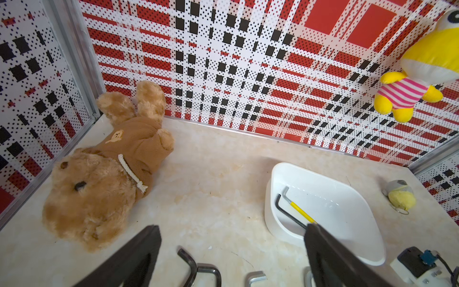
the brown teddy bear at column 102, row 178 distance (gripper tips): 24.3 centimetres
